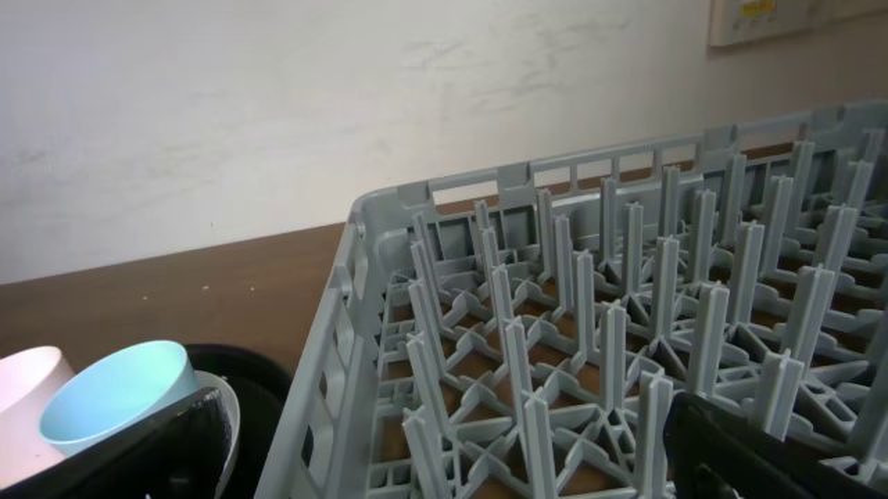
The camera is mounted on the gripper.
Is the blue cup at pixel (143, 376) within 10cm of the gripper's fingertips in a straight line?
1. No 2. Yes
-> 1.
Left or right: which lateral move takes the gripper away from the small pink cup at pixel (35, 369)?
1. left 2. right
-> 2.
